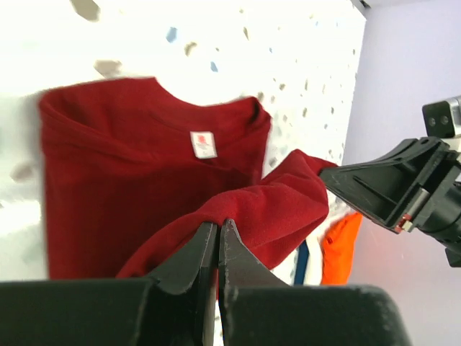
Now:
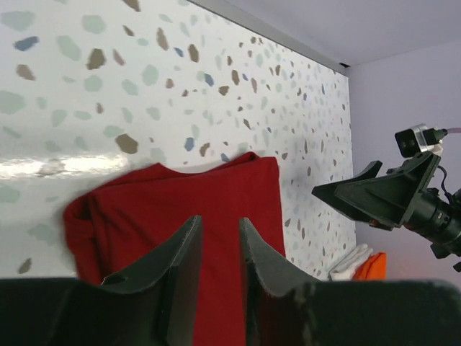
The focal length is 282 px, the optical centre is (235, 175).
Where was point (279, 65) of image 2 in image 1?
out of view
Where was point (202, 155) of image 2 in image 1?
[187, 54]
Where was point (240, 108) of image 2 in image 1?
[243, 11]
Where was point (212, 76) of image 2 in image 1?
out of view
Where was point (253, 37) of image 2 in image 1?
out of view
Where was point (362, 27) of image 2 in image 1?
out of view
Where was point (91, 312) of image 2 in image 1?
on the gripper
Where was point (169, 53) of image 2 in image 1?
out of view
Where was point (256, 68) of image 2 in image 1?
out of view
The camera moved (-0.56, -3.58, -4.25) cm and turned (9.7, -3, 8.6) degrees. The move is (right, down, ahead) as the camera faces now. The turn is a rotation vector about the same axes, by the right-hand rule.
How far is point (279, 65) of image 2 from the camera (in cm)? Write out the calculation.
Same point in image 1: out of view, so can't triangulate
Depth by eye ≈ 43.8 cm
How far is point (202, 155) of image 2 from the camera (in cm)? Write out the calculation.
Same point in image 1: (187, 54)
Lens distortion: small
With the camera's turn undone = (187, 54) rotated by (-9.7, 3, -8.6) degrees = (191, 115)
Parallax in y = 115 - 155 = -40 px
Pixels from centre = 115 - 175 = -60 px
Depth = (focal length * move down - pixels from centre * move ahead) / parallax = (282 * (-3.58) - (-60) * (-4.25)) / (-40) = (-1009.56 - 255) / (-40) = -1264.56 / (-40) = 31.6 cm
